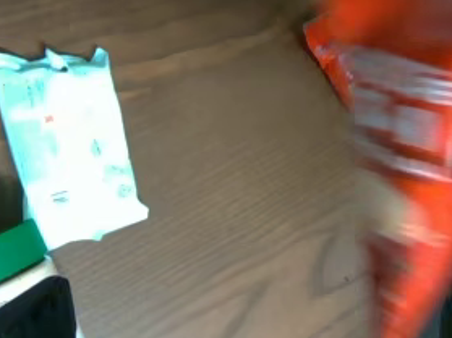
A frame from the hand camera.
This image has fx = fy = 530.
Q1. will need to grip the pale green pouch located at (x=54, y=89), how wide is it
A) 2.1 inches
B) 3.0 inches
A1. B) 3.0 inches

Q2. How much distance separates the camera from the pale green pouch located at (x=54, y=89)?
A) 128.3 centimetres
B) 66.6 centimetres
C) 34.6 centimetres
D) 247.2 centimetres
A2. C) 34.6 centimetres

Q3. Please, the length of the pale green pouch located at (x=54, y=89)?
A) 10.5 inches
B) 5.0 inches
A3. B) 5.0 inches

